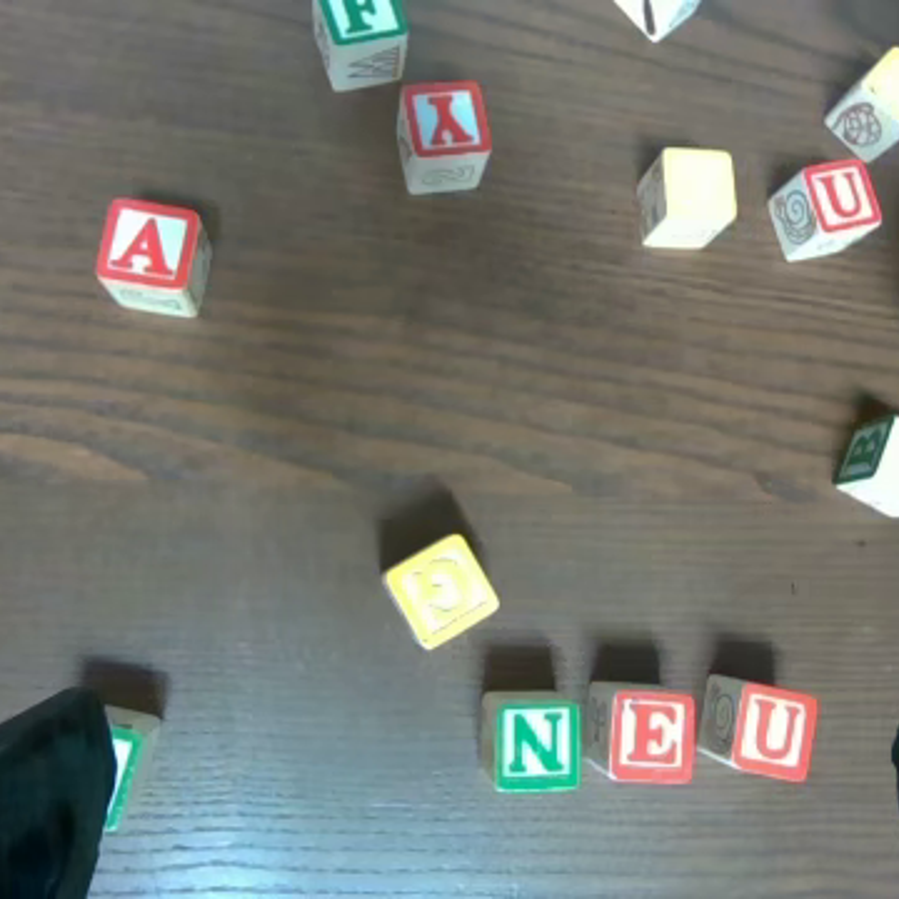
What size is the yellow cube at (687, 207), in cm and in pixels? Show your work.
Real size ~ 4.0 cm
Opposite edges: (687, 148), (687, 248)
Apparent size = 248 - 148 = 100 px
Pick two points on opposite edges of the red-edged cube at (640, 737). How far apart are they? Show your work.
Real size ~ 3.2 cm
Opposite edges: (640, 687), (640, 782)
Apparent size = 782 - 687 = 95 px
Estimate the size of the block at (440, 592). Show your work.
Real size ~ 3.1 cm
Opposite edges: (402, 615), (480, 570)
Apparent size = sqrt((480 - 402)**2 + (615 - 570)**2) = 90 px
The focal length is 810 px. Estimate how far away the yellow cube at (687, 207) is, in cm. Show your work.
Distance from the camera = focal length * real size / apparent size = 810 * 4.0 / 100 = 32.4 cm
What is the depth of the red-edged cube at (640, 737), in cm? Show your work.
Distance from the camera = focal length * real size / apparent size = 810 * 3.2 / 95 = 27.3 cm
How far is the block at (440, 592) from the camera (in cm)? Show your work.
Distance from the camera = focal length * real size / apparent size = 810 * 3.1 / 90 = 27.9 cm
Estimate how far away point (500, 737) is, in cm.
27.5
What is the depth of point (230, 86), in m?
0.324
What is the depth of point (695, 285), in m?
0.349
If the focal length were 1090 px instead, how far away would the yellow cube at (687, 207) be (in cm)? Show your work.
Distance from the camera = focal length * real size / apparent size = 1090 * 4.0 / 100 = 43.6 cm
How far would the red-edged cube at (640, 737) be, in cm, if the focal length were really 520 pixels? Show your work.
Distance from the camera = focal length * real size / apparent size = 520 * 3.2 / 95 = 17.5 cm
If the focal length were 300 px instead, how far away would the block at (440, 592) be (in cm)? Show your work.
Distance from the camera = focal length * real size / apparent size = 300 * 3.1 / 90 = 10.3 cm
